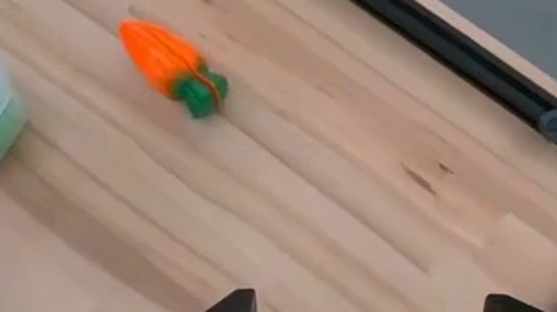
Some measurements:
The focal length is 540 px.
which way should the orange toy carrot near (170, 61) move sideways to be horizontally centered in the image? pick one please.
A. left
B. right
B
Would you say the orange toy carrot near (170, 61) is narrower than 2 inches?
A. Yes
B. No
A
